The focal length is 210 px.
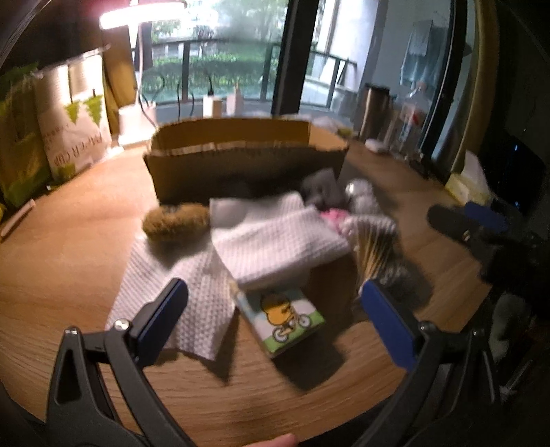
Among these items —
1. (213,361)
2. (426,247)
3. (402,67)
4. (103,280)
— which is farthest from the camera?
(402,67)

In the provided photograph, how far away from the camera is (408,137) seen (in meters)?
0.42

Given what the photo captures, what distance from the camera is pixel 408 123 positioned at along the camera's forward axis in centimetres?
39.8

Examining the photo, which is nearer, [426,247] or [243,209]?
[243,209]

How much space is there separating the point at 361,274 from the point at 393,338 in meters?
0.10

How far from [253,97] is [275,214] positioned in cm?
193.5

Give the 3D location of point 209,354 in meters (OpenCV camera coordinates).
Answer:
(-0.042, 0.089, 0.116)

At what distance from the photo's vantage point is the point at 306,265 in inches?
6.11

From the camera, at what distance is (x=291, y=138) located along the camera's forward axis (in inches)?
14.04

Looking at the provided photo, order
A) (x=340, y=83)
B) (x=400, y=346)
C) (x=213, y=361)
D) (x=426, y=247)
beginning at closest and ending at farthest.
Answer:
1. (x=400, y=346)
2. (x=213, y=361)
3. (x=426, y=247)
4. (x=340, y=83)

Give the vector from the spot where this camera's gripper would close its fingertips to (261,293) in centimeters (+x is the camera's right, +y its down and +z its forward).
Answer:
(-0.8, 1.6, 1.3)

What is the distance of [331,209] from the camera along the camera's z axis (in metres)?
0.23

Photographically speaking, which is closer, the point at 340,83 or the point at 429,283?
the point at 429,283

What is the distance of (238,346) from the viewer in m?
0.13

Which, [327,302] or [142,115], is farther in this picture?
[142,115]

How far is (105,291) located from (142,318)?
121 millimetres

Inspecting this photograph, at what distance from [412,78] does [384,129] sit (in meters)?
1.54

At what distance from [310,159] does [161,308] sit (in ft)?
0.76

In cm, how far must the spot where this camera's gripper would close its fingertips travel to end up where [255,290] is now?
2.3

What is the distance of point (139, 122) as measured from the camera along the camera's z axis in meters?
0.35

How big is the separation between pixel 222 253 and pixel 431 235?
0.30 m

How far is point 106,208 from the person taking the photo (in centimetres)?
21.1

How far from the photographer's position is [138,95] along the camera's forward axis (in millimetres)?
335

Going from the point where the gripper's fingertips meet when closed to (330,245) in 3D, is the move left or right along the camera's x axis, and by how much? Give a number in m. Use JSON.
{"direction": "right", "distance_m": 0.047}

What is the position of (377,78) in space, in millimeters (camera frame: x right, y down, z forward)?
(1125, -1541, 1684)

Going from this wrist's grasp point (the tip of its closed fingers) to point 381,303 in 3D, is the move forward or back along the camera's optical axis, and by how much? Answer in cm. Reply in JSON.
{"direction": "back", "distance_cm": 4.2}

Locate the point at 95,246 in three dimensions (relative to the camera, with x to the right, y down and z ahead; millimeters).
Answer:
(-194, 27, 168)
